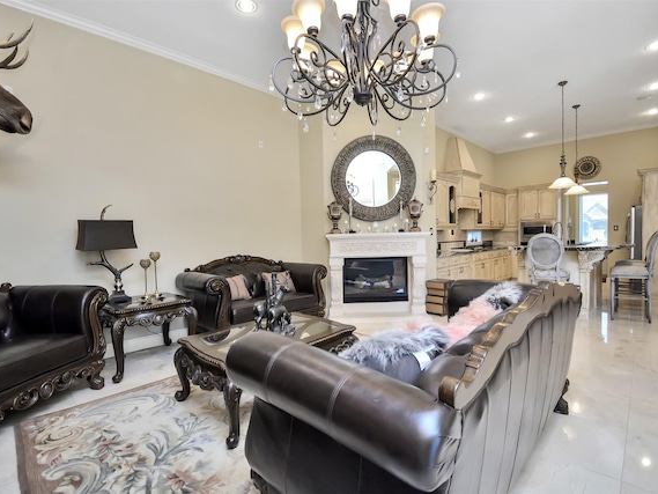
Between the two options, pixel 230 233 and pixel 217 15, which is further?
pixel 230 233

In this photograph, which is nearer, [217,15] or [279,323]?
[279,323]

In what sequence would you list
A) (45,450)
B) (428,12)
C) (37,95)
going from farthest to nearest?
(37,95) → (428,12) → (45,450)

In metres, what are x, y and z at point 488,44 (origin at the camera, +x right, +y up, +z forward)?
(1.76, 2.24, 3.60)

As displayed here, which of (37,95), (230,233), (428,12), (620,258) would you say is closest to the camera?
(428,12)

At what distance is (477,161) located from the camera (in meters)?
7.70

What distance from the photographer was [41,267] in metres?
2.86

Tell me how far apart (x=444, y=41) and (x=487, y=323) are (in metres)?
3.39

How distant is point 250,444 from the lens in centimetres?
132

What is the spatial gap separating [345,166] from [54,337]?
3804mm

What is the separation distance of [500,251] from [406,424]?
294 inches

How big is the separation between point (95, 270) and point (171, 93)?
2.10 metres

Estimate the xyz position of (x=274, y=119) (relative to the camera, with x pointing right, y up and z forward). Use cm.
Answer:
(-79, 185, 473)

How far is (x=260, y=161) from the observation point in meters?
4.55

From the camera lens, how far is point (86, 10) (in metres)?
2.94

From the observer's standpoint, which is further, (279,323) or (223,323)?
(223,323)

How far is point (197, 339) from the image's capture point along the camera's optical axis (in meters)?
2.23

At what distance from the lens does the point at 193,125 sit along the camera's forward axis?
386 cm

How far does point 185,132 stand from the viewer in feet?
12.4

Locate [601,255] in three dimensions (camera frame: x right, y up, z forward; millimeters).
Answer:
(3753, -112, 4489)

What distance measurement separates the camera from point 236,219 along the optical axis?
4.29 metres

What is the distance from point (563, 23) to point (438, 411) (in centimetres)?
421

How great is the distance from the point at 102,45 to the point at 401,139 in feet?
12.4
